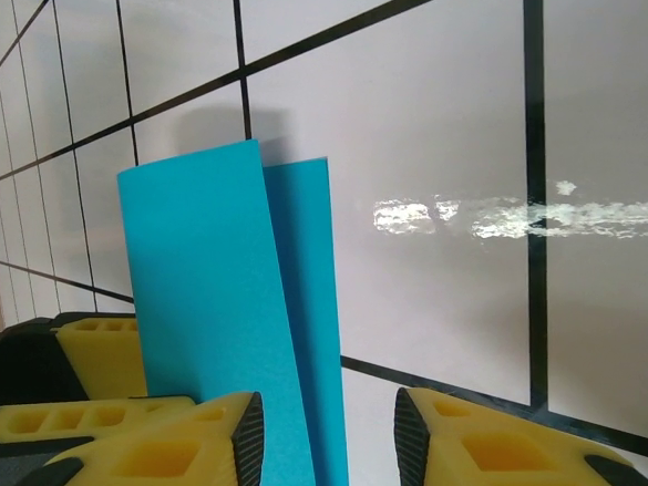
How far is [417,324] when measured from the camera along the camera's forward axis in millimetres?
120

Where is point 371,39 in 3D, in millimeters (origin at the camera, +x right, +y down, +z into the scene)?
(13, -55, 118)

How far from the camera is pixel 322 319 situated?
5.72 inches

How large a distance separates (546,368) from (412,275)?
0.039m

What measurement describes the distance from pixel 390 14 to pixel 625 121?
0.203ft

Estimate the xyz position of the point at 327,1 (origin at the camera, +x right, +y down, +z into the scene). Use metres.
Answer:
(0.001, -0.070, 0.127)

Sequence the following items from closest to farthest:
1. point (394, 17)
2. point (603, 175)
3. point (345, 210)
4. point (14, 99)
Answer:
point (603, 175)
point (394, 17)
point (345, 210)
point (14, 99)

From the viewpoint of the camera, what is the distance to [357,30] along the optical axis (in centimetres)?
12.1

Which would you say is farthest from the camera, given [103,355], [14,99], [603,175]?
[14,99]

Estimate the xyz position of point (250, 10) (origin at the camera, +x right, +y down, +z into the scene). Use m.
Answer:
(-0.025, -0.080, 0.151)

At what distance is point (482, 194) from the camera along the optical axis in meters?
0.103

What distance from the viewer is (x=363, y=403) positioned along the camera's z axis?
0.452ft

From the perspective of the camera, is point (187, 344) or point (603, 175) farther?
point (187, 344)

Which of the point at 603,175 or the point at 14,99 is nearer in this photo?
the point at 603,175

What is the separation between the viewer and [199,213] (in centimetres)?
15.3

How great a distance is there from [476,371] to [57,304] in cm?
39.4

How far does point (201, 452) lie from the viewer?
0.213 feet

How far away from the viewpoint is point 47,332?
18.1 cm

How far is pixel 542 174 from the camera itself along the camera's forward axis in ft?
0.304

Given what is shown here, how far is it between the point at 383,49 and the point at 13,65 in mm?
402

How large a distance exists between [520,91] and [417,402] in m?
0.068

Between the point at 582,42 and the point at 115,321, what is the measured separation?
197 millimetres
